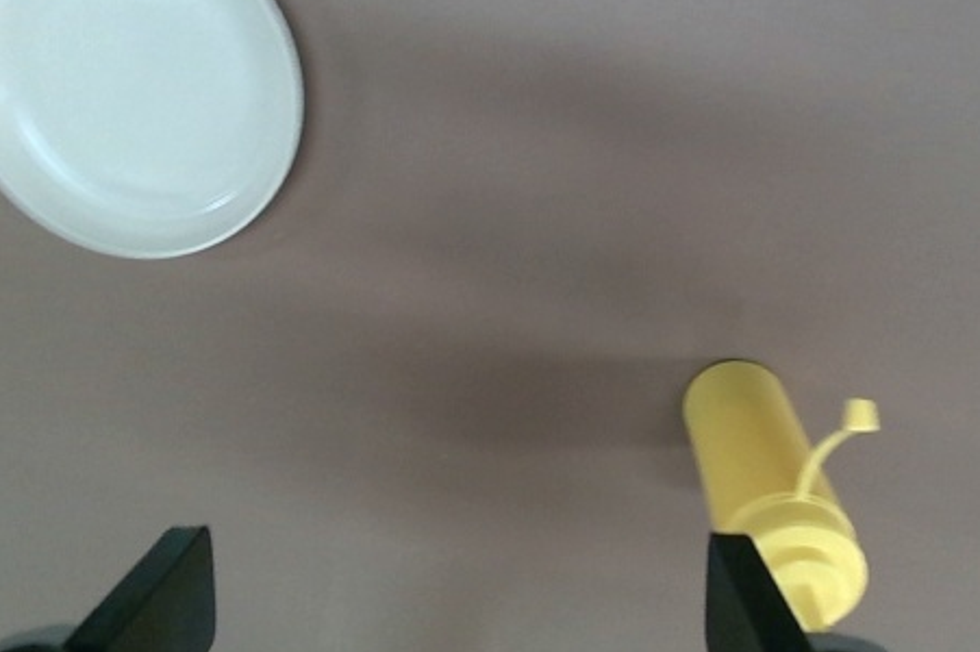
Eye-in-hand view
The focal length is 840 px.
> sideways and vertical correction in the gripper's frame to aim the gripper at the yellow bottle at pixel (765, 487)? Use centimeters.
Aligning the claw with the yellow bottle at pixel (765, 487) in the gripper frame takes 12.5 cm to the right and 7.7 cm down.
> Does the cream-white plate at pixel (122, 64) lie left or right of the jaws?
To reach the cream-white plate at pixel (122, 64), the hand has to go left.
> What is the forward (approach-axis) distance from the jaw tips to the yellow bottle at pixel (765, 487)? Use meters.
The remaining forward travel before the fingers are even with the yellow bottle at pixel (765, 487) is 0.215 m.
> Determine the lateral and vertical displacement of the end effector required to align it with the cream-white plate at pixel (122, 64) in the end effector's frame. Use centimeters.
Aligning the claw with the cream-white plate at pixel (122, 64) in the gripper frame takes 21.5 cm to the left and 12.7 cm up.
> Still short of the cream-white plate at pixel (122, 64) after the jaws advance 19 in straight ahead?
No
